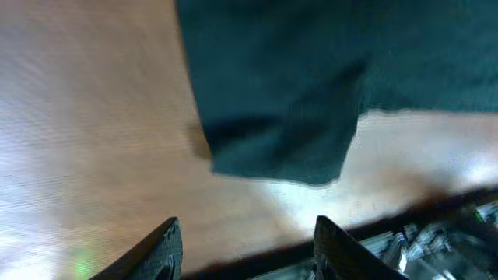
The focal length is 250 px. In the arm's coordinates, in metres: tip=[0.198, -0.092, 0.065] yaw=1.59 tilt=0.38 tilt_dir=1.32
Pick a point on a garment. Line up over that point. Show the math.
Garment: pixel (299, 62)
Going straight down, the gripper lands at: (202, 130)
Gap right in the image ≈ 0.065 m
Gap up in the image ≈ 0.038 m
Image right, in the arm's axes = (cos(yaw), sin(yaw)) = (cos(1.59), sin(1.59)) = (-0.019, 1.000)
Image up, in the arm's axes = (-sin(yaw), cos(yaw)) = (-1.000, -0.019)
Move = gap right * image right + gap up * image up = 0.065 * (-0.019, 1.000) + 0.038 * (-1.000, -0.019) = (-0.039, 0.064) m
Target = tip + move = (0.198, -0.092) + (-0.039, 0.064) = (0.159, -0.028) m
Length of the move = sqrt((-0.039)^2 + 0.064^2) = 0.075 m
Lined up to begin with (within 0.02 m)? 0.075 >= 0.02, so no
